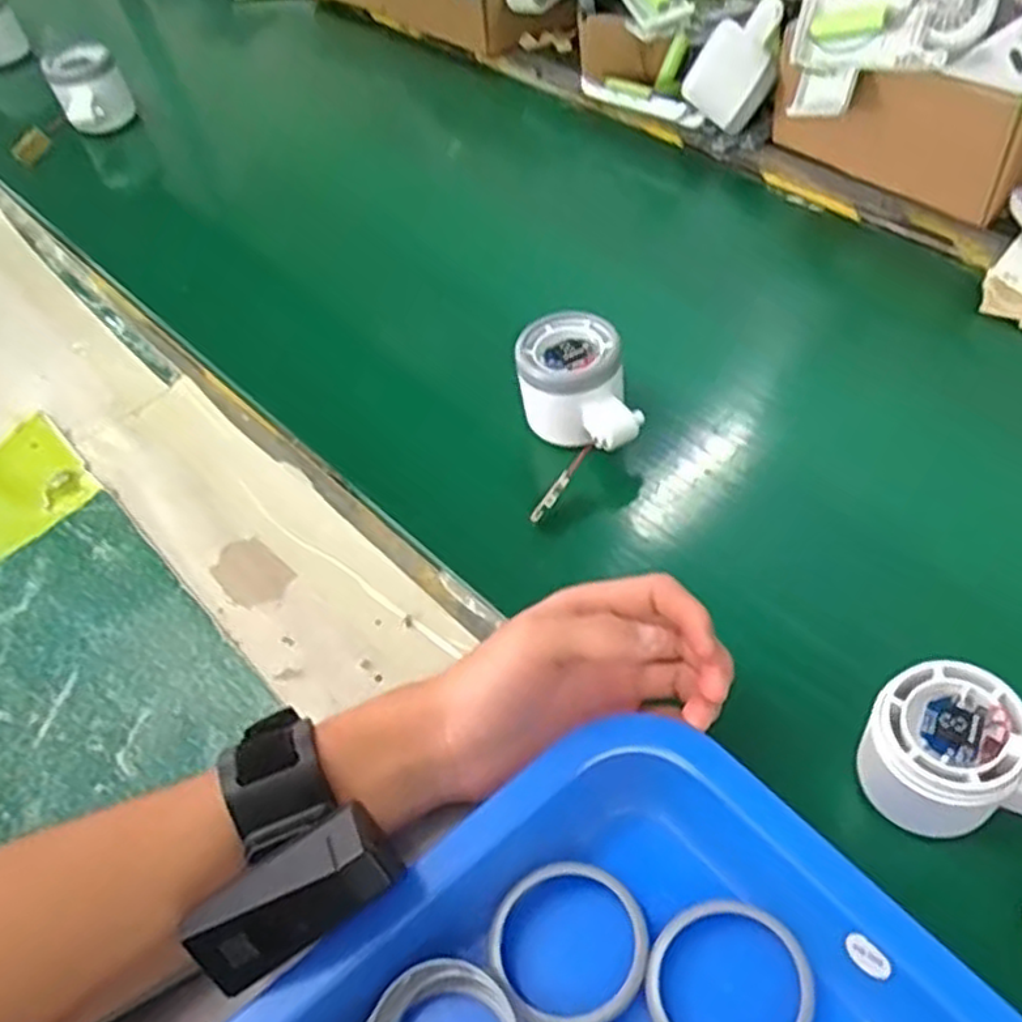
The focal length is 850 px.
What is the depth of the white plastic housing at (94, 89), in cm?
71.1
